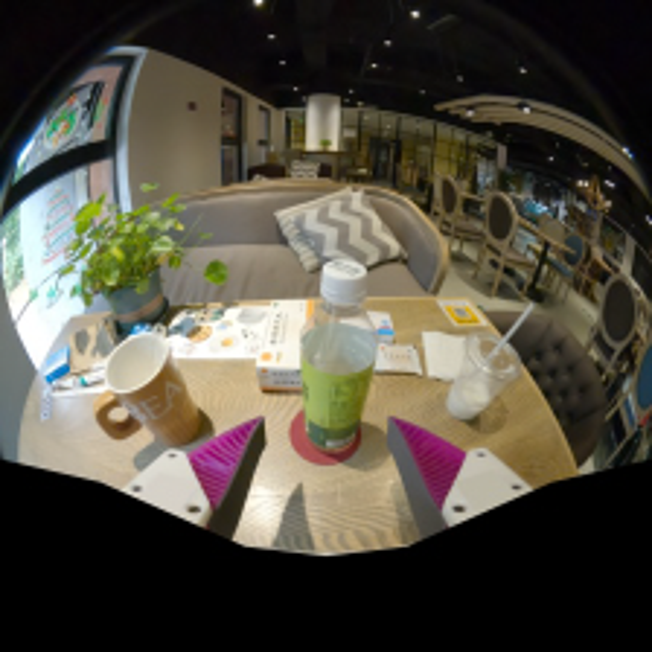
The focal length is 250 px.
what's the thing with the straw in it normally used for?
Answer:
It's a clear cup, normally used for holding a drink.
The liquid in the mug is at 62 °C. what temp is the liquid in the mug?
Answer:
62 °C
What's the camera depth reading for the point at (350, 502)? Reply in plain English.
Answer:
It's 22.7 cm away.
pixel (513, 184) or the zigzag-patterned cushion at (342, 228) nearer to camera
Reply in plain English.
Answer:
The zigzag-patterned cushion at (342, 228) sits closer.
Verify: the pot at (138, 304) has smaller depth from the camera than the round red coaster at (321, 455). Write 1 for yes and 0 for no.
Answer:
0
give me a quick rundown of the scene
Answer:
A gripper with two magenta-lined jaws faces a wooden table in a café-like room. On the table are a mug, a bottle with a green label, a clear cup with a straw, a potted plant and some boxes and papers. Behind it are a grey sofa with a patterned cushion and more chairs and tables under a dark ceiling.
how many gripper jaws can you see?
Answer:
There are two gripper jaws.
